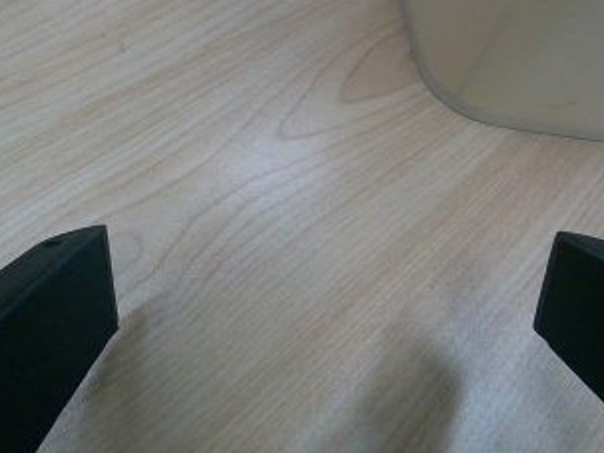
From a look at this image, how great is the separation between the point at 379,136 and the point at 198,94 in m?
0.06

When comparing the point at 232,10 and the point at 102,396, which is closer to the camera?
the point at 102,396

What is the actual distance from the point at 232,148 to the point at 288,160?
0.057ft

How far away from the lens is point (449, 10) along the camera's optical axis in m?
0.15

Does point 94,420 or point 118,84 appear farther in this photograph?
point 118,84

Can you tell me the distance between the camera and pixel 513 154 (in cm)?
15.1

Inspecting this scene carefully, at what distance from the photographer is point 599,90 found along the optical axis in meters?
0.15

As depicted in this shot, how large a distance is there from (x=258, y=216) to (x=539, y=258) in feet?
0.28

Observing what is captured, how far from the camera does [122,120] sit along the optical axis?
0.13 m

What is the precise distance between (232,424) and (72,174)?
0.256ft

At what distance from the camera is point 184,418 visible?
0.09m

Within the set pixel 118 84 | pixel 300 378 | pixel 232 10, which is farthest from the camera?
pixel 232 10

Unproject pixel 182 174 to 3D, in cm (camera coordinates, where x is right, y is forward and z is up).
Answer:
(-3.4, 12.3, 1.5)

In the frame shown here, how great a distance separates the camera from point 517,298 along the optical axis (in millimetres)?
123

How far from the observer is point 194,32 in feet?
0.50

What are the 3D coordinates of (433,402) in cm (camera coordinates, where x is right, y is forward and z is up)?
(3.1, 10.4, -4.2)

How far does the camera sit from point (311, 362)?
0.340 ft

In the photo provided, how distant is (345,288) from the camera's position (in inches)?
4.52

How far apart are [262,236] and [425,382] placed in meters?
0.06

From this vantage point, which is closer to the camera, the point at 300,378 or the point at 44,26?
the point at 300,378

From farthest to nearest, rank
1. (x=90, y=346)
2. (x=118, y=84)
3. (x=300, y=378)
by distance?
(x=118, y=84)
(x=300, y=378)
(x=90, y=346)

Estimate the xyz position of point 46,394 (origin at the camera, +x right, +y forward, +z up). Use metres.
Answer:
(-0.040, 0.065, -0.026)

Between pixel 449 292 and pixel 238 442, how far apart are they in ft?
0.22
